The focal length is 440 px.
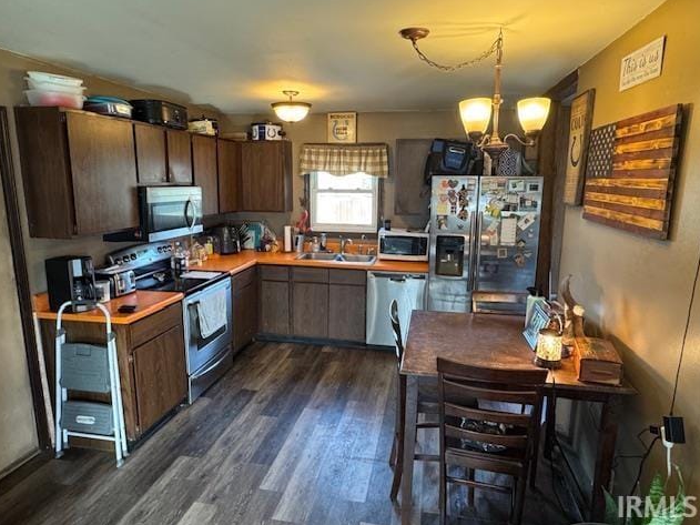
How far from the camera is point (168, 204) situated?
337cm

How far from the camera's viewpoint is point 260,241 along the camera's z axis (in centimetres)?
500

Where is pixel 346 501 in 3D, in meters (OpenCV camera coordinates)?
(-0.02, 1.29, 2.38)

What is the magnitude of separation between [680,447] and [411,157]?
3.50 meters

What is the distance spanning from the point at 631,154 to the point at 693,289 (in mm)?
736

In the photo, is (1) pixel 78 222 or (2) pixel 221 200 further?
(2) pixel 221 200

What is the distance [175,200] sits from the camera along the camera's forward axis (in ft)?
11.4

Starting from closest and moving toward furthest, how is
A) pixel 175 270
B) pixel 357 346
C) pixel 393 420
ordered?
pixel 393 420, pixel 175 270, pixel 357 346

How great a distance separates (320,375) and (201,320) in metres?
1.17

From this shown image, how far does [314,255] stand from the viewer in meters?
4.85

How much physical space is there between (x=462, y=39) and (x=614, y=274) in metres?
1.42

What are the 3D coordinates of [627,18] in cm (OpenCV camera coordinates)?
(125, -110, 199)

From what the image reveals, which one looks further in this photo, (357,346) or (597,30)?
(357,346)

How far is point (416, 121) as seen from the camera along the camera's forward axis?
457cm

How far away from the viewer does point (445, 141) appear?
13.9 ft

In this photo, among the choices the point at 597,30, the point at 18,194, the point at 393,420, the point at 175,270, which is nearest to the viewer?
the point at 597,30

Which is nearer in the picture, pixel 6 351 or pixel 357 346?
pixel 6 351

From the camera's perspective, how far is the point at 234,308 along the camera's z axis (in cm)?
407

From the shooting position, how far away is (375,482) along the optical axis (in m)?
2.52

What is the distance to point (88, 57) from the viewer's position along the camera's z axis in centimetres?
263

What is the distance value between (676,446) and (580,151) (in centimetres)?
169

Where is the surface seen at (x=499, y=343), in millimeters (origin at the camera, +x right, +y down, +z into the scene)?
(797, 431, 2350)

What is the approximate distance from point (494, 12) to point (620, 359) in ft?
5.34
